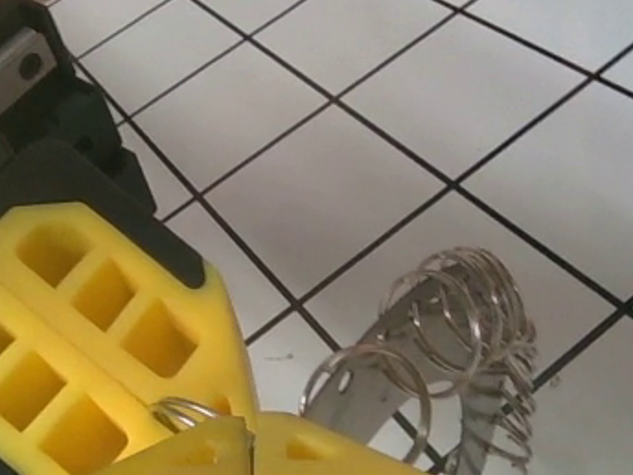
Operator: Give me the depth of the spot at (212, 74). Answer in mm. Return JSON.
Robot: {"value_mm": 479}
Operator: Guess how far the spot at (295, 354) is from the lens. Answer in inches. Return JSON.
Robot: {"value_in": 13.3}
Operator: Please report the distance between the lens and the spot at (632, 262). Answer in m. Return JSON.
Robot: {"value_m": 0.327}
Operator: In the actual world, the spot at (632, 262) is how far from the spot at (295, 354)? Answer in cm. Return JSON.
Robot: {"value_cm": 15.1}
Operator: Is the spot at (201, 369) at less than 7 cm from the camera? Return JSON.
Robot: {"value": false}
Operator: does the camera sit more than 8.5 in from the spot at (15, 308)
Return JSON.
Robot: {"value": false}
